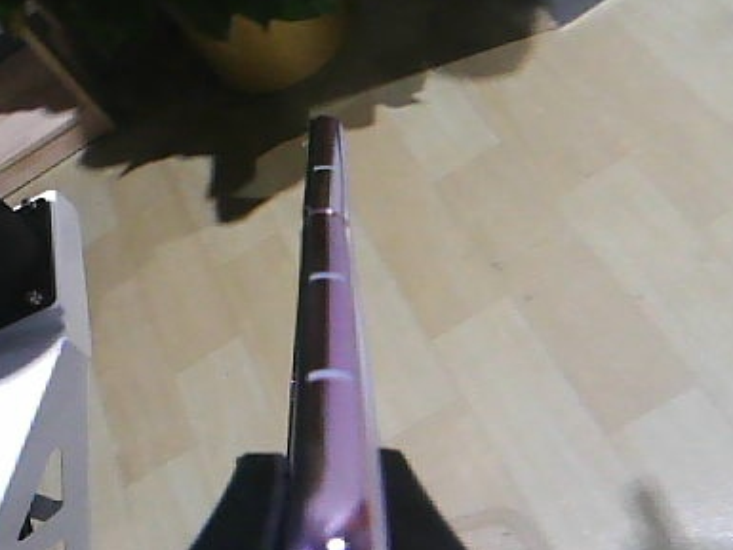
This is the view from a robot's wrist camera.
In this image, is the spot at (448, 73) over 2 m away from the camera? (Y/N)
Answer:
N
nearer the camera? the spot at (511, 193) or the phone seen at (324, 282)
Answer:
The phone seen at (324, 282) is closest.
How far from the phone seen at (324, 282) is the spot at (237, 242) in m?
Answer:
Around 1.41 m, point to point.
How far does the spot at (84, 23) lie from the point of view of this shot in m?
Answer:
The camera is 1.38 m from the spot at (84, 23).
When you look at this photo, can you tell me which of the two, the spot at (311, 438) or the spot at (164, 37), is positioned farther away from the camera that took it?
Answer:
It's the spot at (164, 37).
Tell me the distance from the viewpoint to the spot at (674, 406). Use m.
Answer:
I'd say 1.17 m.
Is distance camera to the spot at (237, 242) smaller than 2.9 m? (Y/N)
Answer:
Y
